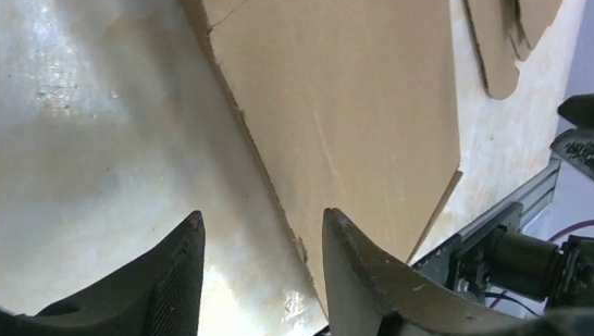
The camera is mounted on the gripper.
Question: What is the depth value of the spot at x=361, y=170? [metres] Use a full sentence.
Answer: In camera coordinates, the spot at x=361, y=170 has a depth of 0.214 meters.

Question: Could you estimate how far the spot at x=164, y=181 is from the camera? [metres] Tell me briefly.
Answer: The spot at x=164, y=181 sits 0.172 meters from the camera.

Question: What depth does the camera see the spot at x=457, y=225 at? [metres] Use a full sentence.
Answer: Along the camera's viewing axis, the spot at x=457, y=225 is 0.449 meters out.

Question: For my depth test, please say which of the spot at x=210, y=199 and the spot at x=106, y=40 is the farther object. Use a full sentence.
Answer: Looking at the spot at x=210, y=199 and the spot at x=106, y=40, the one further back is the spot at x=210, y=199.

